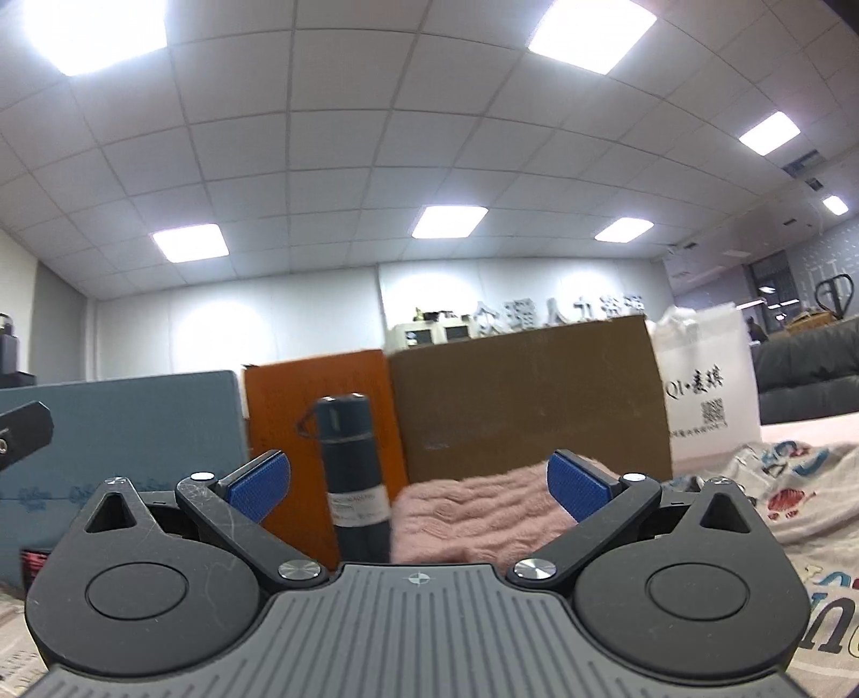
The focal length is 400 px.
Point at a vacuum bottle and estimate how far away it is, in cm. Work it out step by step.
Pixel: (352, 473)
Endpoints: (326, 485), (382, 476)
Apparent span = √((382 - 326)² + (485 - 476)²) = 57 px
Real span ≈ 6.2 cm
Distance from the camera = focal length × real span / apparent span = 400 × 6.2 / 57 = 43.5 cm
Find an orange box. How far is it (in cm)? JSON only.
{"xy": [290, 407], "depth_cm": 48.9}
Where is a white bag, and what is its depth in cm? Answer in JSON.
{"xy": [708, 397], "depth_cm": 56.4}
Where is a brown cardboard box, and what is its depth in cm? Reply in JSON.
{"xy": [531, 397], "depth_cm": 52.3}
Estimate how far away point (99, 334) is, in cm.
335.4
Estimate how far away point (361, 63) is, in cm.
158.1
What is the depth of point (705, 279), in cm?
481.8
